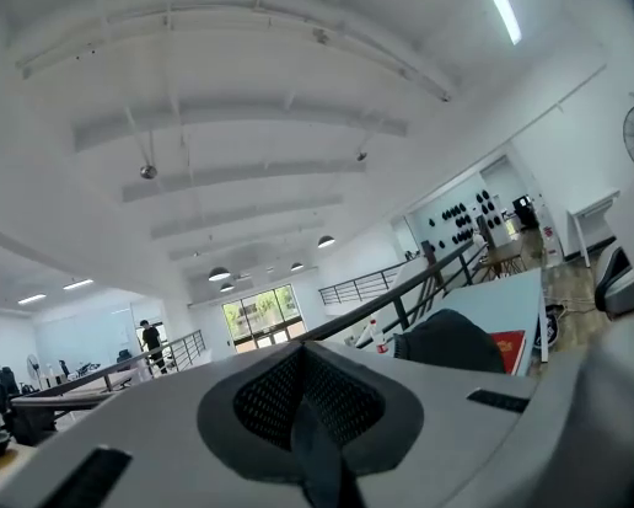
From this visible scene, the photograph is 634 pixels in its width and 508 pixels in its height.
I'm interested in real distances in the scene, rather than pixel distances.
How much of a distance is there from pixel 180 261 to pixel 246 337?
391.0 cm

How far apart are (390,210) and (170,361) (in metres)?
7.087

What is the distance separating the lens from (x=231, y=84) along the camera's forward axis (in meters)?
1.561

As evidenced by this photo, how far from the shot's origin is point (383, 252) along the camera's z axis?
5.287 meters

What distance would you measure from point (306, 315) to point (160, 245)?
5.791m

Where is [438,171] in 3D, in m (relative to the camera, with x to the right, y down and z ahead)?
(2.678, -1.782, 3.560)

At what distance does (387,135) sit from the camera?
351.3 centimetres

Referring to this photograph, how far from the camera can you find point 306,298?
7642 mm

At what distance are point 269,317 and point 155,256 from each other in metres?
4.776

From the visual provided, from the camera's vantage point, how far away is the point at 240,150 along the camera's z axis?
108.00 inches

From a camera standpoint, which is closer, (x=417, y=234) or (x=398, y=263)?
(x=398, y=263)

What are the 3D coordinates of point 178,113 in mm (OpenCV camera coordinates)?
(-1518, -1596, 1458)

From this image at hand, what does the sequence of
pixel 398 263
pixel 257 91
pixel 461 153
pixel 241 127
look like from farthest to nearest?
pixel 398 263 > pixel 461 153 > pixel 241 127 > pixel 257 91

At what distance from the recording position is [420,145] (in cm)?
358.7

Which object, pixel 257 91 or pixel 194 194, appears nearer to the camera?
pixel 257 91

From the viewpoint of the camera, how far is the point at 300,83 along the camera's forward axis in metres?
1.890

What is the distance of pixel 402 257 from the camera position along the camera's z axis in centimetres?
493.6

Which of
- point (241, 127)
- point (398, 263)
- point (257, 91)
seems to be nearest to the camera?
point (257, 91)

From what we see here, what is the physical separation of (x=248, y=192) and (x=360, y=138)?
106.38 inches

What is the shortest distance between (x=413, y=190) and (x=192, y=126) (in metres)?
4.608

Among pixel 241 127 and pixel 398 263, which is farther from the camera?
pixel 398 263

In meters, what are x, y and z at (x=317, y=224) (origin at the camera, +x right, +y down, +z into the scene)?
(0.028, -1.046, 6.538)

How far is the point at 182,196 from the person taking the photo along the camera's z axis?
2977 millimetres
